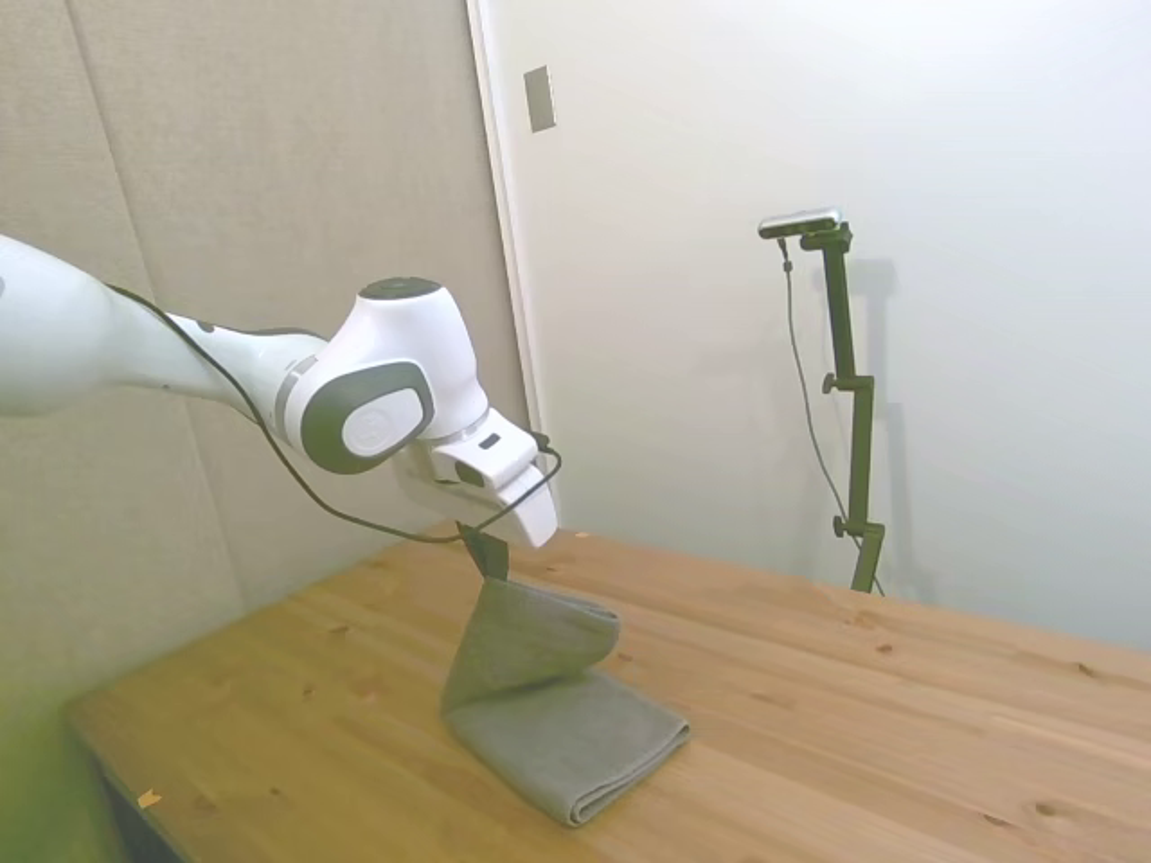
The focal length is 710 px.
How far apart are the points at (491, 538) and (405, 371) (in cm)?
22.9
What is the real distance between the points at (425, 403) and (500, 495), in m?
0.109
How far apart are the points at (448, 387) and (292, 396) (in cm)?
12.5
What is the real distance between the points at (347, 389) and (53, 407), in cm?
18.1
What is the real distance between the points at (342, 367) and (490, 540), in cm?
25.5
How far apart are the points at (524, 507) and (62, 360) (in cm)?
35.4
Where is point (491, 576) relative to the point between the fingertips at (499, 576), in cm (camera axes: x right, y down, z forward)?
-0.6, -0.3, -1.5
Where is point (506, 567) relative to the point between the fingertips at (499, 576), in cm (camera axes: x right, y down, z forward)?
0.9, -1.2, -0.9
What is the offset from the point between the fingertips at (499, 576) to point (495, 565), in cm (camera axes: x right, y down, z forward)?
-0.1, -1.7, -2.9
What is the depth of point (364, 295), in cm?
57.2
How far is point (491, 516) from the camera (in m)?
0.674
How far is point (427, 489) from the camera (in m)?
0.728
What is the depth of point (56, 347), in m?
0.399
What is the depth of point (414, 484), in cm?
74.0
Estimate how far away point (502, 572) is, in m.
0.766
